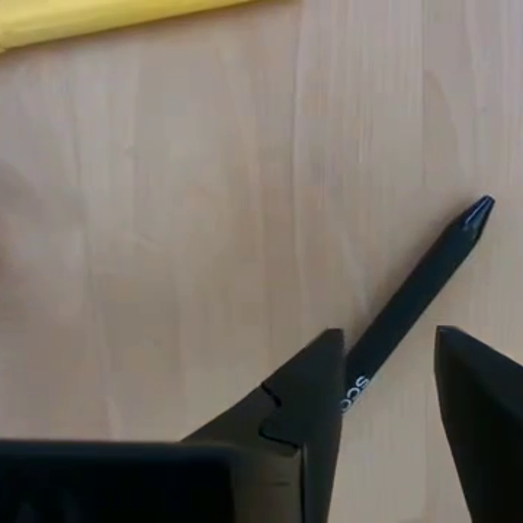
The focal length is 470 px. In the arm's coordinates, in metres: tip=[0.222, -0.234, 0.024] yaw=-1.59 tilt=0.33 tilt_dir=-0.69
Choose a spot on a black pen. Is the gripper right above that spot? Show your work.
Black pen: pixel (423, 291)
Going straight down, the gripper lands at: (346, 322)
Offset right in the image ≈ 0.022 m
Offset up in the image ≈ 0.009 m
Image right, in the arm's axes = (cos(yaw), sin(yaw)) = (cos(-1.59), sin(-1.59)) = (-0.019, -1.000)
Image up, in the arm's axes = (-sin(yaw), cos(yaw)) = (1.000, -0.019)
Move = offset right × image right + offset up × image up = 0.022 × (-0.019, -1.000) + 0.009 × (1.000, -0.019) = (0.009, -0.022) m
Goal = tip + move = (0.222, -0.234) + (0.009, -0.022) = (0.231, -0.256) m
Length of the move = √(0.009² + (-0.022)²) = 0.024 m
Lined up (within 0.02 m)? 0.024 ≥ 0.02, so no
